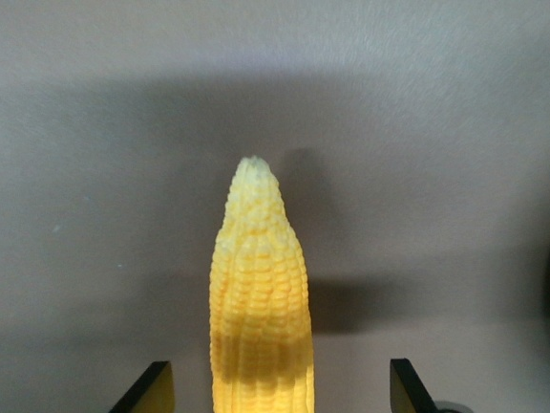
For the hand to aim right at the corn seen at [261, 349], up or down according to its camera? Tell me briefly.
Answer: Shift up, then it points at the corn.
Tell me the distance from the camera to the corn. No need to be exact. Tell me briefly.
Answer: 15cm.
